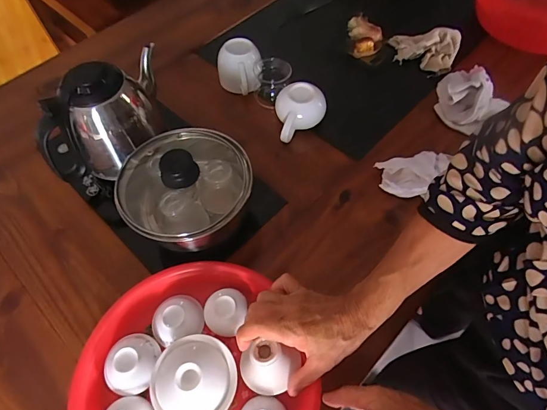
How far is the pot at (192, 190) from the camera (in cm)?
46.2
